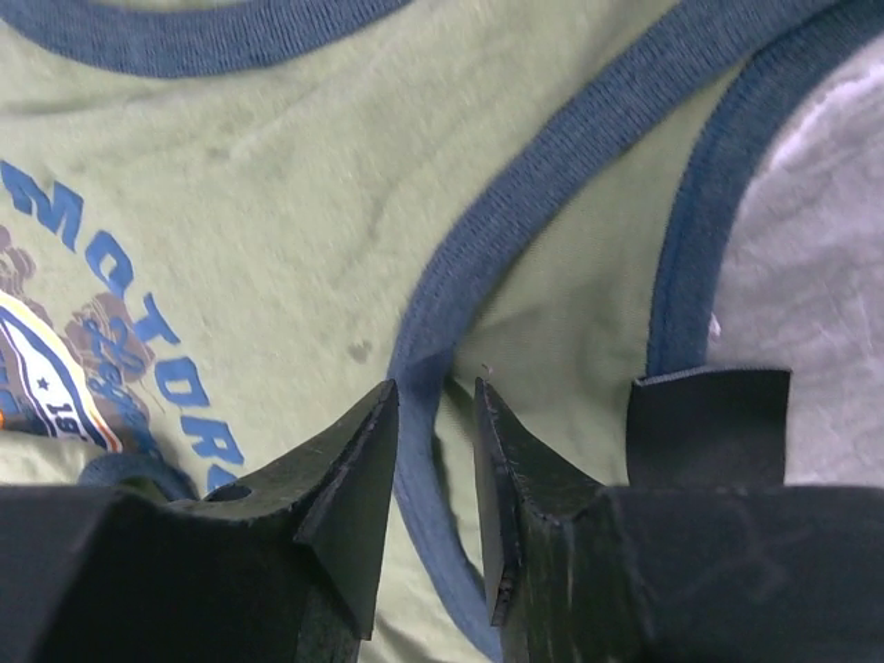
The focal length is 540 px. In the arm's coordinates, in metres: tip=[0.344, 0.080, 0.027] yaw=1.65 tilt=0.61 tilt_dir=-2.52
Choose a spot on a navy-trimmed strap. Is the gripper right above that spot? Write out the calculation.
Navy-trimmed strap: pixel (705, 35)
Going straight down, the gripper lands at: (448, 378)
Gap right in the image ≈ 0.057 m
Gap up in the image ≈ 0.088 m
Image right, in the arm's axes = (cos(yaw), sin(yaw)) = (cos(1.65), sin(1.65)) = (-0.079, 0.997)
Image up, in the arm's axes = (-sin(yaw), cos(yaw)) = (-0.997, -0.079)
Move = gap right × image right + gap up × image up = 0.057 × (-0.079, 0.997) + 0.088 × (-0.997, -0.079) = (-0.092, 0.050) m
New position = tip + move = (0.344, 0.080) + (-0.092, 0.050) = (0.252, 0.130) m
Length of the move = √((-0.092)² + 0.050²) = 0.105 m
Lined up (within 0.02 m)? 0.105 ≥ 0.02, so no
